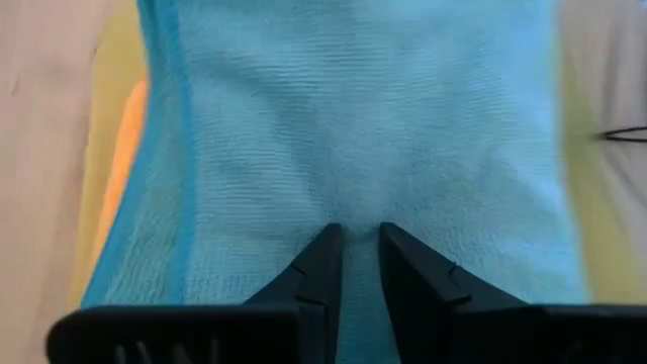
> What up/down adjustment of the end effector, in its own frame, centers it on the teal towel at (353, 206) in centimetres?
1.0 up
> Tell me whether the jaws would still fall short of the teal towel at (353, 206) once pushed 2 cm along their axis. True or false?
False.
